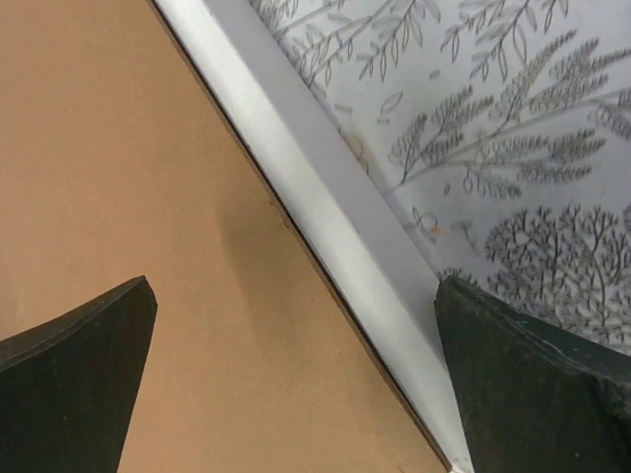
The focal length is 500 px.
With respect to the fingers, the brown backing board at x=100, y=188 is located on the left.
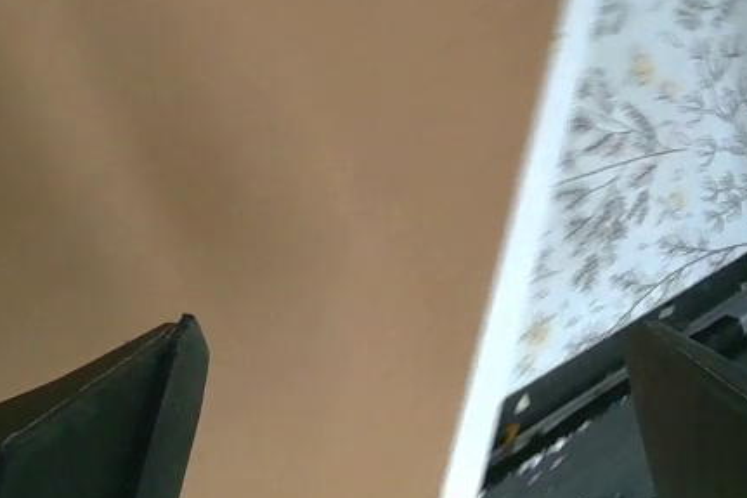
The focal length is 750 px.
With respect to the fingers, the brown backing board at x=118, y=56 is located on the left.
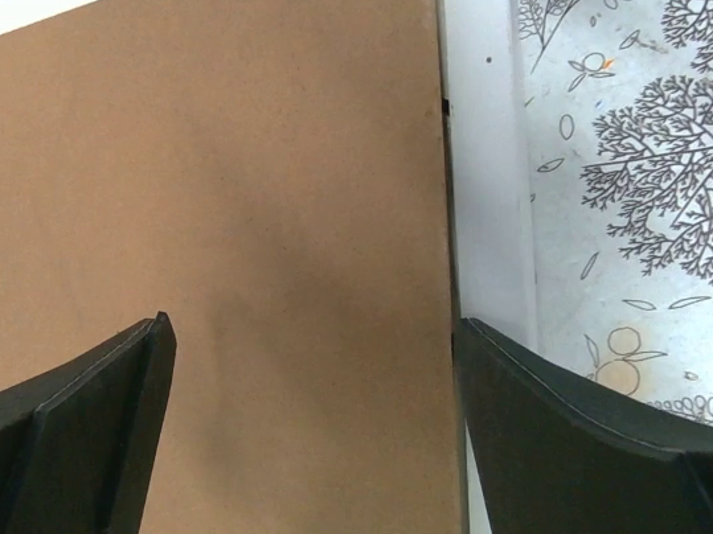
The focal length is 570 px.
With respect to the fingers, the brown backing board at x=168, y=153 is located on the left.
